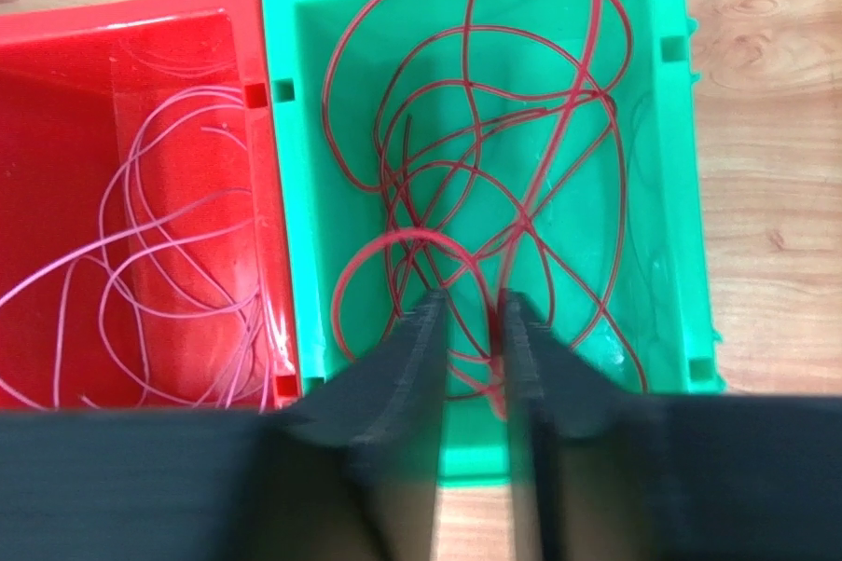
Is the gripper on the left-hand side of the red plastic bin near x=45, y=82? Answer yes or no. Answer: No
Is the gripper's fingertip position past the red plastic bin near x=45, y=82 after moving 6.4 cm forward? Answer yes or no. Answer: No
